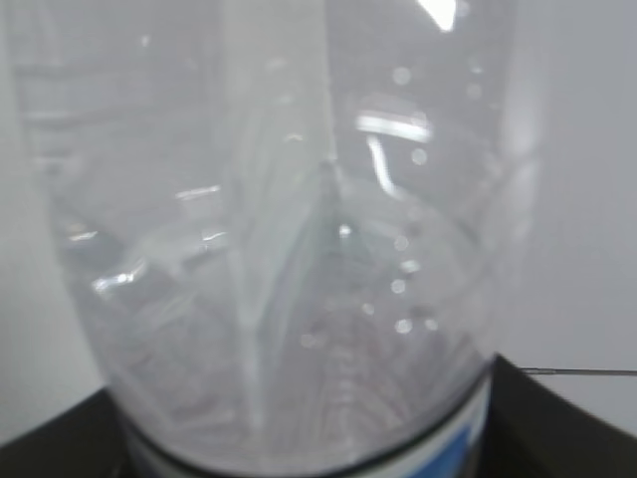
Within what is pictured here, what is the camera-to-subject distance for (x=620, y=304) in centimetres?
32.1

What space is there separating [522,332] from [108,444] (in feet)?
1.036

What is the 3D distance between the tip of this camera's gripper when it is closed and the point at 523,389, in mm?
55

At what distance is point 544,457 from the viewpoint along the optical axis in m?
0.059

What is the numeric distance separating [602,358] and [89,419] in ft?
1.134

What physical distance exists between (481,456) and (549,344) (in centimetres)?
30.0

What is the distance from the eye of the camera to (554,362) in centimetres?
33.2

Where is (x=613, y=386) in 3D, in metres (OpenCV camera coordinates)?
(0.196, 0.111, 0.330)

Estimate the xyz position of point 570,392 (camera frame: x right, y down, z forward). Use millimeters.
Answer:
(169, 116, 333)

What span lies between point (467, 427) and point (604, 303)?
29.9 centimetres

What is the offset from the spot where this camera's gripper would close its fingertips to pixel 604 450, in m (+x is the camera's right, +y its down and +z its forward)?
(0.036, 0.002, -0.061)

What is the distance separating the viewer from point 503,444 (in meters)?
0.062

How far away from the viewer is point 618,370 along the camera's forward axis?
0.331 meters

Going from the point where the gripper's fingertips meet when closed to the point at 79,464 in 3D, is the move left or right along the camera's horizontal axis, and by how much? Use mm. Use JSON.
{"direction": "left", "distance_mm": 28}

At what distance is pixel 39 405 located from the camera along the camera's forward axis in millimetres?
222

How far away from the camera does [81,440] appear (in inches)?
2.57

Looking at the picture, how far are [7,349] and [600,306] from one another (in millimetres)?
334

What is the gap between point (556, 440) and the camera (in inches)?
2.48

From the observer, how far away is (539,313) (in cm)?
32.7

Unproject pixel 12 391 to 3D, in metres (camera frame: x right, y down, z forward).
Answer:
(-0.129, 0.072, 0.206)
